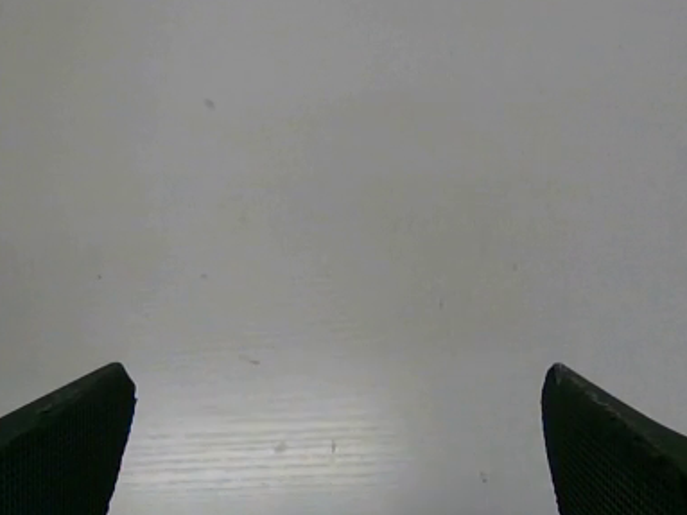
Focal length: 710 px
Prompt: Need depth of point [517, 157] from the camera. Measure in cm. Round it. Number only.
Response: 44

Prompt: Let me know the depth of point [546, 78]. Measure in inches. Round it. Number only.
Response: 18

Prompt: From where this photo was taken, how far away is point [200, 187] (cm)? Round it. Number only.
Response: 44

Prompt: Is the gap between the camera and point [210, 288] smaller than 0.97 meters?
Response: Yep.

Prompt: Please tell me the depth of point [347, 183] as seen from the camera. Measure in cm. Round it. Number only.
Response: 44

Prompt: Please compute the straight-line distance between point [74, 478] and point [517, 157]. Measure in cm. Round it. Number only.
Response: 38

